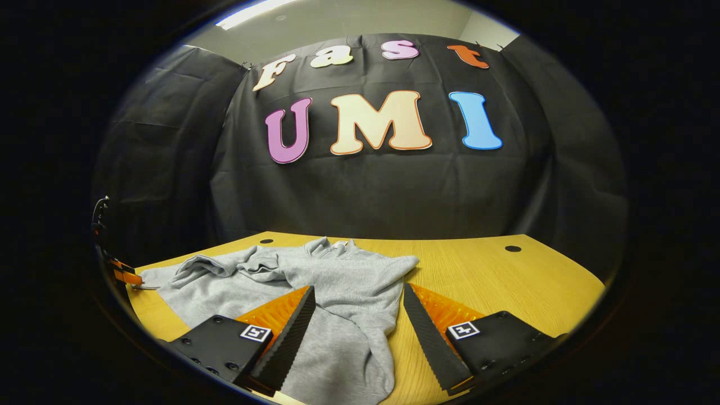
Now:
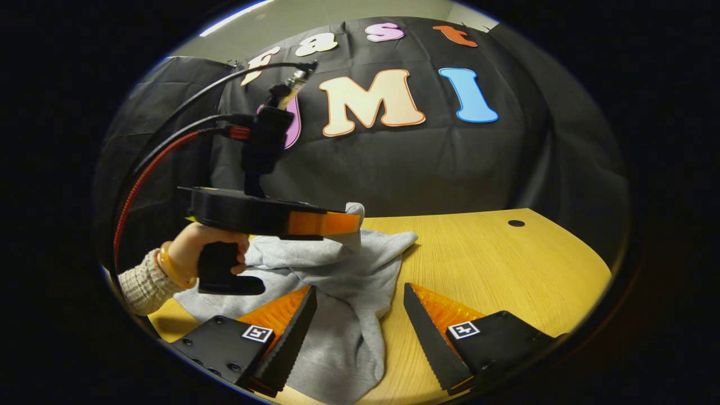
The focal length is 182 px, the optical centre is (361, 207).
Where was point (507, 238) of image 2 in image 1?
[504, 263]
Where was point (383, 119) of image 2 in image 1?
[391, 142]
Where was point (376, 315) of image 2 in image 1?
[383, 333]
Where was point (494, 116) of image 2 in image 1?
[498, 143]
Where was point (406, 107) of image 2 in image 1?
[414, 130]
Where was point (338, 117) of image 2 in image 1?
[347, 136]
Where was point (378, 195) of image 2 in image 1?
[379, 218]
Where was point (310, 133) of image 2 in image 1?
[317, 149]
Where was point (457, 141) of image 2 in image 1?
[460, 168]
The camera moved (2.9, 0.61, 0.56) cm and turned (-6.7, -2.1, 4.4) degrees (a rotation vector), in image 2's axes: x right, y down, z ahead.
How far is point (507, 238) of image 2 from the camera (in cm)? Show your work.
In image 1: (504, 263)
Lens distortion: too large to triangulate
Depth ≈ 32.1 cm
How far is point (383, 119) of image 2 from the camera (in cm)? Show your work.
In image 1: (391, 142)
Lens distortion: too large to triangulate
Depth ≈ 56.3 cm
